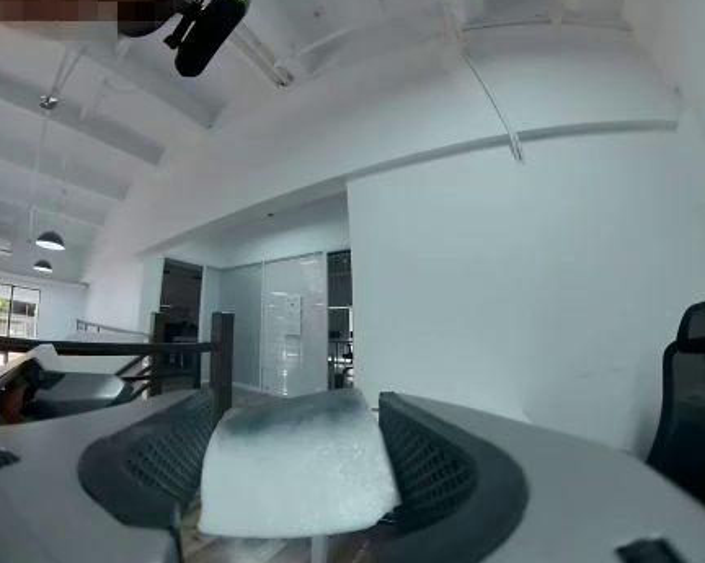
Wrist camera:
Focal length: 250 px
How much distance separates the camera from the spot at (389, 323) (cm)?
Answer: 132.2cm or so.
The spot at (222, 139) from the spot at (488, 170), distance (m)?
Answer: Roughly 2.419m in a straight line.
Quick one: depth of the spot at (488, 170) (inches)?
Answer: I'd estimate 46.8in.
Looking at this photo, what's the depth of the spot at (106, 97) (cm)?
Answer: Close to 149.1cm.
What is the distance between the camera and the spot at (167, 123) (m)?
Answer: Depth: 2.199m.
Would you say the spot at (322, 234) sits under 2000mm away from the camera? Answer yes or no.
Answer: no
